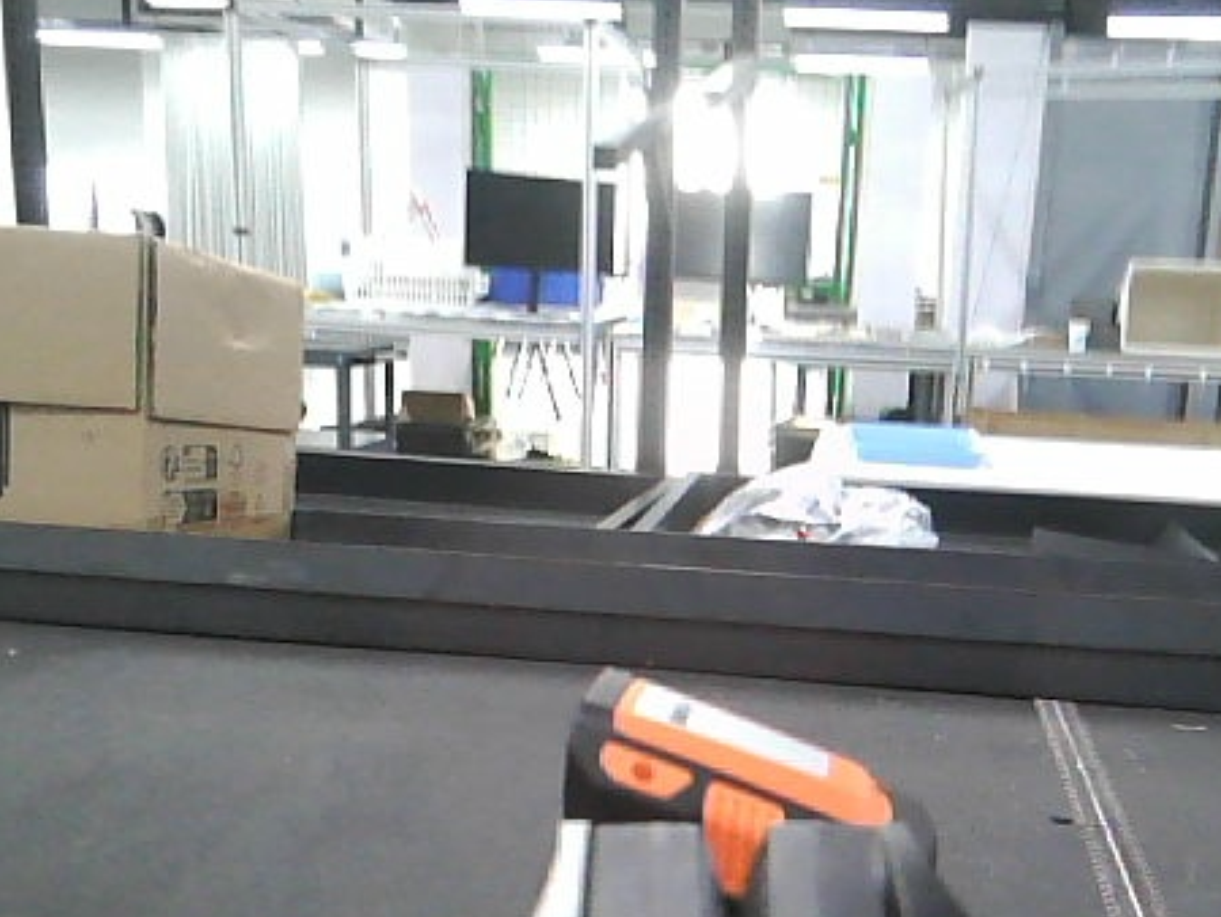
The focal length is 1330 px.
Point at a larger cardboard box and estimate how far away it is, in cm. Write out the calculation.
Pixel: (61, 378)
Opposite edges: (70, 525), (87, 235)
Size in the image = √((87 - 70)² + (525 - 235)²) = 290 px
Actual size ≈ 22.0 cm
Depth = focal length × actual size / size in the image = 1330 × 22.0 / 290 = 100.9 cm
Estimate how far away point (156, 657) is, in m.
0.960
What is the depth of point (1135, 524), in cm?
195.6
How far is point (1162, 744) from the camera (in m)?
0.869
